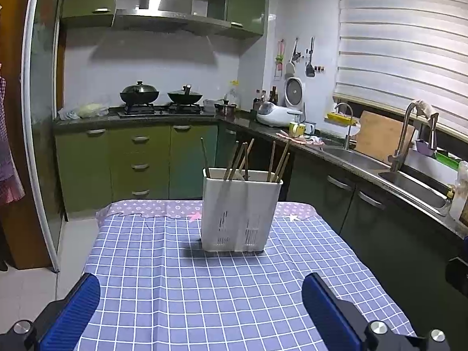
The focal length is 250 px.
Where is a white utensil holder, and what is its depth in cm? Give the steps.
Location: (239, 210)
Opposite edges: (202, 209), (274, 212)
Size in the image = √((274 − 202)² + (212 − 209)²) = 72 px
True size ≈ 13.9 cm
Depth = focal length × true size / size in the image = 250 × 13.9 / 72 = 48.3 cm
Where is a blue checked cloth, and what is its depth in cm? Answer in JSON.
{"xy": [197, 348], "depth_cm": 29.7}
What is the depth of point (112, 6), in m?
1.28
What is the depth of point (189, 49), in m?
2.00
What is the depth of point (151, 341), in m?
0.30
